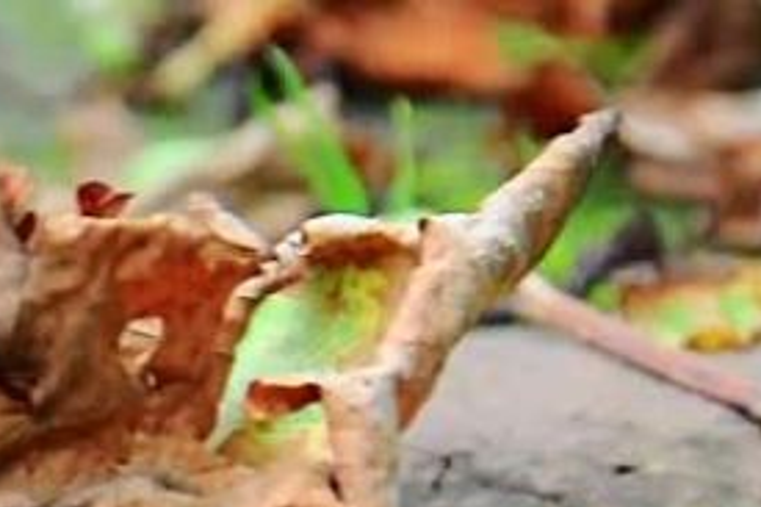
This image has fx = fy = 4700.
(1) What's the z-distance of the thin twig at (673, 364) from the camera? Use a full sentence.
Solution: From the lens, the thin twig at (673, 364) is about 56.3 centimetres away.
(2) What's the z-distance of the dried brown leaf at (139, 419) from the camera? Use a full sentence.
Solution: From the lens, the dried brown leaf at (139, 419) is about 43.6 centimetres away.
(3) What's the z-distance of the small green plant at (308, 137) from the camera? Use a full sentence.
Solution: From the lens, the small green plant at (308, 137) is about 66.4 centimetres away.
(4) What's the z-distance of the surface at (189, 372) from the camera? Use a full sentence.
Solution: From the lens, the surface at (189, 372) is about 44.1 centimetres away.
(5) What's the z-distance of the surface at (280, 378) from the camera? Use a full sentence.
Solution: From the lens, the surface at (280, 378) is about 45.0 centimetres away.
